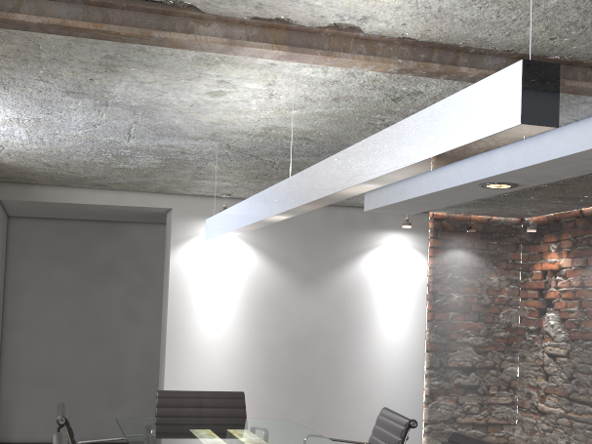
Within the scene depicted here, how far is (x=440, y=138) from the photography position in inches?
70.8

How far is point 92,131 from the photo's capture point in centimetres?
440

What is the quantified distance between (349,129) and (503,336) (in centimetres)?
255

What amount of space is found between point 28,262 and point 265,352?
243 centimetres

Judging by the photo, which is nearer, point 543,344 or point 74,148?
point 74,148

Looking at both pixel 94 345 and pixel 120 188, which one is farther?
pixel 94 345

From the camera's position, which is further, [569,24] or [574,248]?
[574,248]

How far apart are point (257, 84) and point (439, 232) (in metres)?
4.06

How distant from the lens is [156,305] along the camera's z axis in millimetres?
8022

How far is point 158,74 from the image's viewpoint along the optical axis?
3.26m

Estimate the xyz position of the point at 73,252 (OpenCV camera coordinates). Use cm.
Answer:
(-203, 28, 785)

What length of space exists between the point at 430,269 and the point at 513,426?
5.86 ft

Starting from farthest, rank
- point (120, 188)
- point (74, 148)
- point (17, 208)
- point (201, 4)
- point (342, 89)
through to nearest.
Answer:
1. point (17, 208)
2. point (120, 188)
3. point (74, 148)
4. point (342, 89)
5. point (201, 4)

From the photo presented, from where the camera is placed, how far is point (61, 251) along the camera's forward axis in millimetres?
7829

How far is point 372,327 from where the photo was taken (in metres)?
7.13

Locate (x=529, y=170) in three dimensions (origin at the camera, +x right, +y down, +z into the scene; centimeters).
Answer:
(114, -25, 425)

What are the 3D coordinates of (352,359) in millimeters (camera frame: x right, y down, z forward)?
(465, 1131, 7067)

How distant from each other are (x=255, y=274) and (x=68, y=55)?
401 centimetres

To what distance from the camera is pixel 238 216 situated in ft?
12.2

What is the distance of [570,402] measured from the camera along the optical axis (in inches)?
205

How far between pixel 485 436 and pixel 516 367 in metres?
0.66

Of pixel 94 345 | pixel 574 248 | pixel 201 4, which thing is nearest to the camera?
pixel 201 4

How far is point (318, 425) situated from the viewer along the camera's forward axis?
22.8 feet
